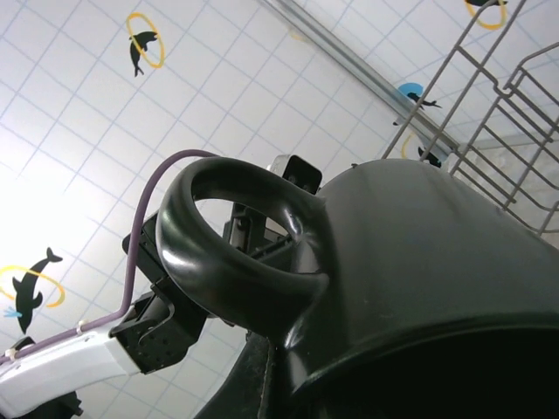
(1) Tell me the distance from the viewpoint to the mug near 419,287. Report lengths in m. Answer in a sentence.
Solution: From the viewpoint of this photo, the mug near 419,287 is 0.065 m away.
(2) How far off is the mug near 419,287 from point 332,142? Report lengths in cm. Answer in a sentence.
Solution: As the crow flies, point 332,142 to the mug near 419,287 is 73.4 cm.
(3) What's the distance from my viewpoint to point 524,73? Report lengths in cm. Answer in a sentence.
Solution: Point 524,73 sits 38.3 cm from the camera.
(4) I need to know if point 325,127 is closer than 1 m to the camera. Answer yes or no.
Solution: Yes
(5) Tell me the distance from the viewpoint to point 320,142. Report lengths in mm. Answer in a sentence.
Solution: The range from the camera to point 320,142 is 771 mm.
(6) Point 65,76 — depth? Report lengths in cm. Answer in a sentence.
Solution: Looking through the camera, point 65,76 is about 68.1 cm away.
